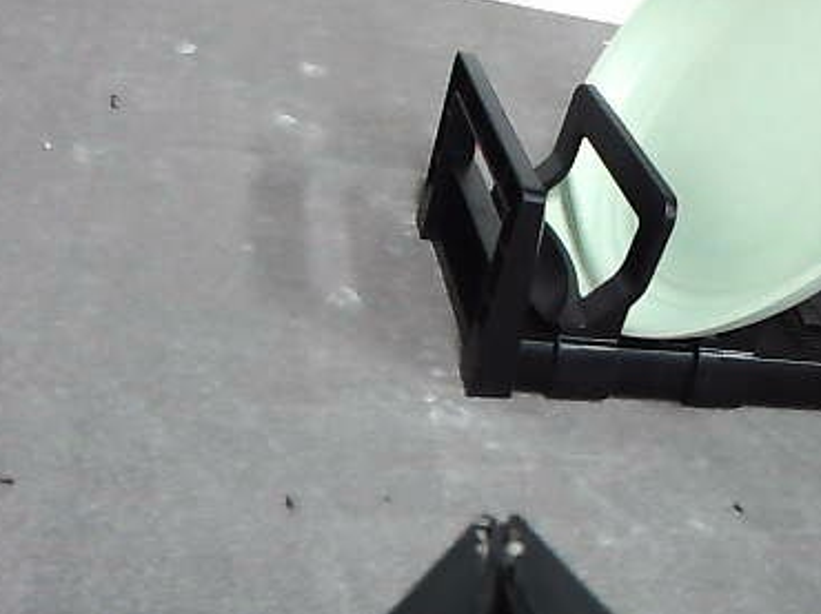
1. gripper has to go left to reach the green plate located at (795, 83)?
no
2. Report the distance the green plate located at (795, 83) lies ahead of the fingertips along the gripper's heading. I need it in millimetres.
282 millimeters
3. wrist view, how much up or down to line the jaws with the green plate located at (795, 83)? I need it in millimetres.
up 31 millimeters
